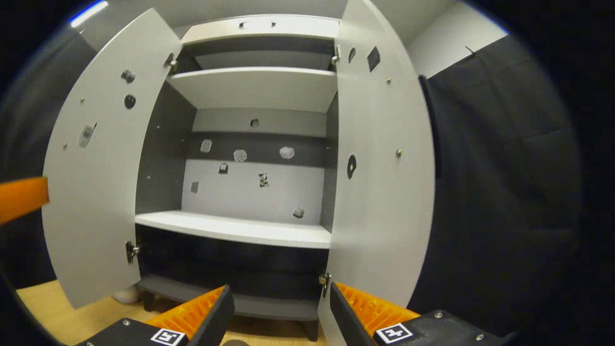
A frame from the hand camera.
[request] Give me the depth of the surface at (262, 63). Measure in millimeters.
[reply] 611 mm
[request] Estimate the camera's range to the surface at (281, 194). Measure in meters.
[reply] 0.727 m
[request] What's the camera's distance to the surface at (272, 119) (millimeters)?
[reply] 759 mm
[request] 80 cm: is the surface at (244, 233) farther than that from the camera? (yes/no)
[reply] no
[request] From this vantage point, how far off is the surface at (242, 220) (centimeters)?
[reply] 64.0 cm
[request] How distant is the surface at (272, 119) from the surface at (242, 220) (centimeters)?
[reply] 45.0 cm
